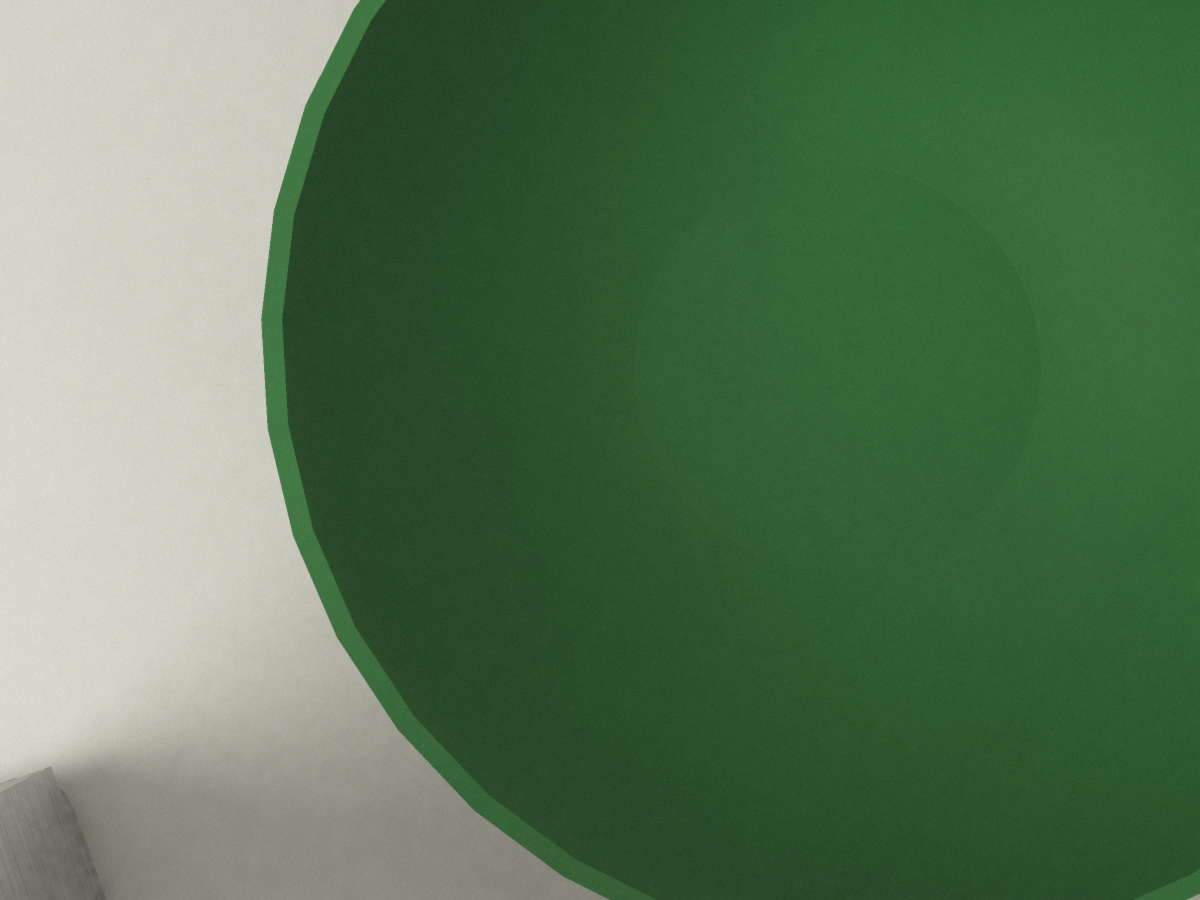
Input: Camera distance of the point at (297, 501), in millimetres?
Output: about 255 millimetres
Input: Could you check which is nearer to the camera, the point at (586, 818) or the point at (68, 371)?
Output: the point at (586, 818)
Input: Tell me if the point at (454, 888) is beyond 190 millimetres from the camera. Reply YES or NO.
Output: YES
